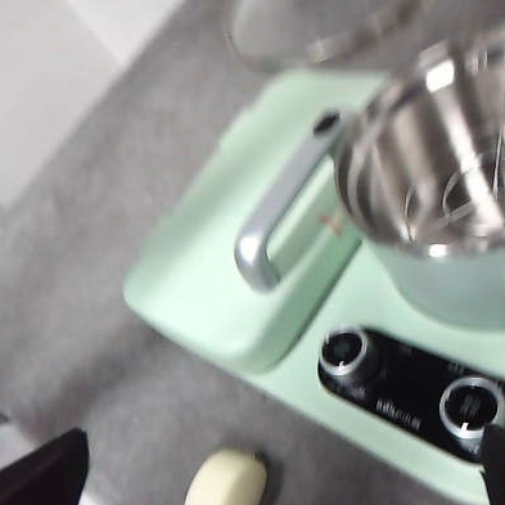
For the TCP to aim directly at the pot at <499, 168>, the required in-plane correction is 11.9 cm right and 2.7 cm up.
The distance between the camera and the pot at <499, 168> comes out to 32.3 cm.
